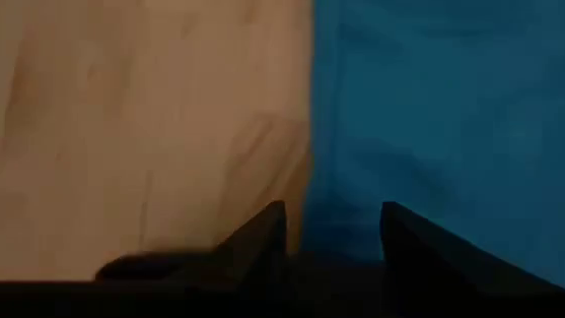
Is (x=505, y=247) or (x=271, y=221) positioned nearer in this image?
(x=271, y=221)

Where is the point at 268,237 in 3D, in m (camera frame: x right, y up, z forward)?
(-0.003, -0.019, 0.081)

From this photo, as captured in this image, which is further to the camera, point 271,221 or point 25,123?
point 25,123

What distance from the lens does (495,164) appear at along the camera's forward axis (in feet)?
0.379

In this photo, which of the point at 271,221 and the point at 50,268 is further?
the point at 50,268

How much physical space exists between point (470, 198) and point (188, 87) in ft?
0.368

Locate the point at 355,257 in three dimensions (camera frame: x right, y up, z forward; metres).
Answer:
(0.026, -0.035, 0.117)

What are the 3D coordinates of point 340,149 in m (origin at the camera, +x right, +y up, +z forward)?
(0.021, 0.003, 0.118)

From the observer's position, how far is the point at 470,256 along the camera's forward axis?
0.223 feet

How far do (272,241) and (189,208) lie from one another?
0.163 ft

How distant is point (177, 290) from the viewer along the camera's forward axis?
37mm

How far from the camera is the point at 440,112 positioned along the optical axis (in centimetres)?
11.7

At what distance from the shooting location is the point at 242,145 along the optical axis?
124 mm

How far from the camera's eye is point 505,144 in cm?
11.6

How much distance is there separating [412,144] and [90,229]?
0.404 feet

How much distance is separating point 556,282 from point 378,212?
0.230ft

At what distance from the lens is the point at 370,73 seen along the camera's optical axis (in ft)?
0.390

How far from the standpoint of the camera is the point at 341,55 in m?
0.120

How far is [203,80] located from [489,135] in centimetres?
10.8

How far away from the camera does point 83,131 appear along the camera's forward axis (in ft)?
0.418

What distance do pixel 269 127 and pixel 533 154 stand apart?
0.321ft
